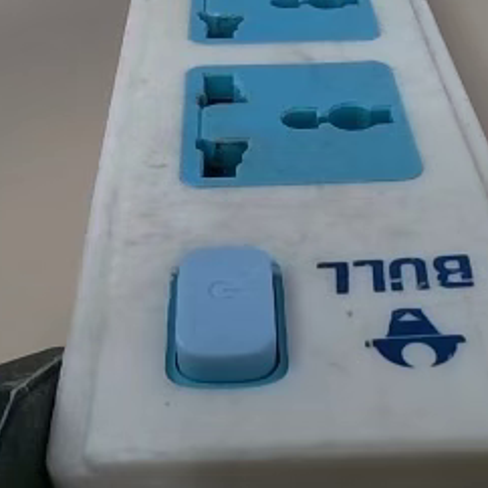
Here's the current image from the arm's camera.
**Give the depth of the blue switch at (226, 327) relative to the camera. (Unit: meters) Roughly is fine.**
0.08 m

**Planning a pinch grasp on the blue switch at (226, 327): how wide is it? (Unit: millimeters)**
11 mm

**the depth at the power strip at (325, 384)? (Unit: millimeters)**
80 mm

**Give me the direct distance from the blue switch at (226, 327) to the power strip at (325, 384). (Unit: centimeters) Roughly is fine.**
1 cm

